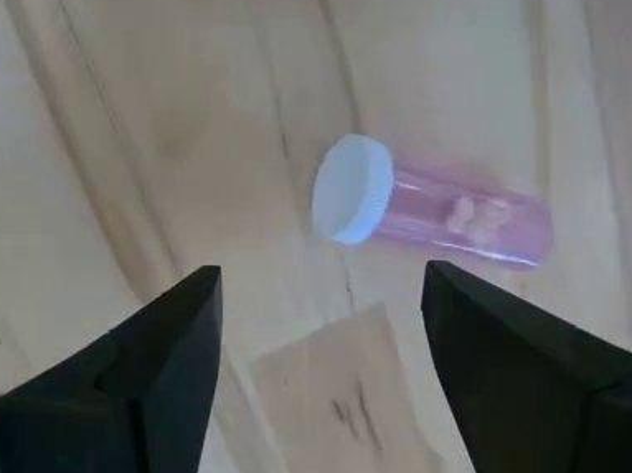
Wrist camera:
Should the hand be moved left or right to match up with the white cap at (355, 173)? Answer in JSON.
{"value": "right"}
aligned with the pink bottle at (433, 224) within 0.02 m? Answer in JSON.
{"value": false}
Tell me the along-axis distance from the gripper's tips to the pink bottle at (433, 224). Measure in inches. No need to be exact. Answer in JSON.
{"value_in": 2}
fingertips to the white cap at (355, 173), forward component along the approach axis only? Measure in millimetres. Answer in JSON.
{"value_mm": 42}
